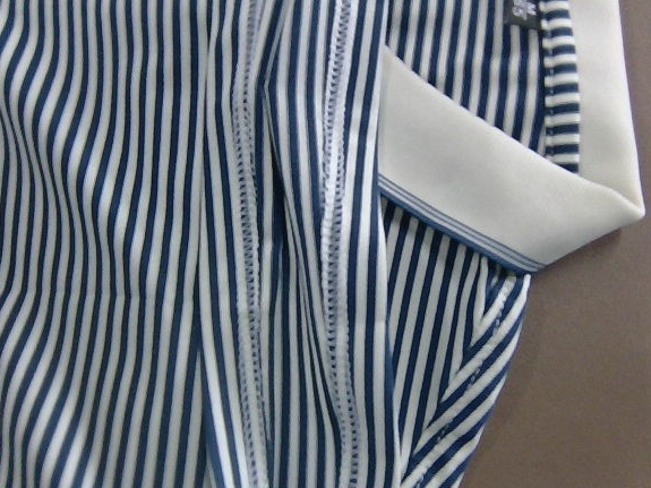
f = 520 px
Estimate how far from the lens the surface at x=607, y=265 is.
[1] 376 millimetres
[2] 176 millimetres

2

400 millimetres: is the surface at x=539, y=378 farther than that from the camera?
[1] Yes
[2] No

2

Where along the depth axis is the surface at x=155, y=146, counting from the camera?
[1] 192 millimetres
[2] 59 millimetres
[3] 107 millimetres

1

